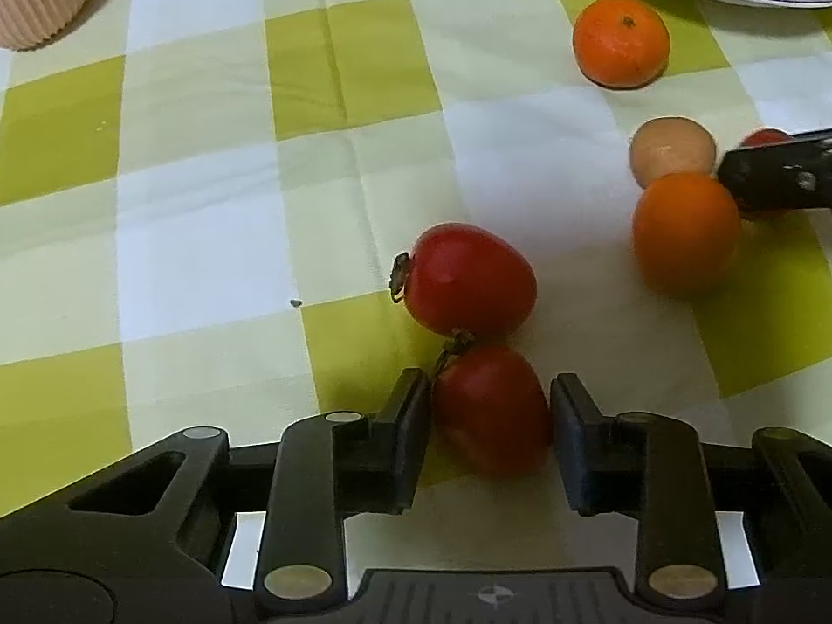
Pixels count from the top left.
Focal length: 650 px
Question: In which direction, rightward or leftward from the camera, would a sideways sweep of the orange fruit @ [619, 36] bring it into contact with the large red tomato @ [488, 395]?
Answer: Leftward.

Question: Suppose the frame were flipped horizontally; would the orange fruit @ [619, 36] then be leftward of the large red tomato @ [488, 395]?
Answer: Yes.

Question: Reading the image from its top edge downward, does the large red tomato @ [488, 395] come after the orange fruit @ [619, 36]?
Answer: Yes.

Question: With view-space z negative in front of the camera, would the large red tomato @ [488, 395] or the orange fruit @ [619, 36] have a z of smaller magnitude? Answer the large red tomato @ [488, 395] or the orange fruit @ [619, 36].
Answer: The large red tomato.

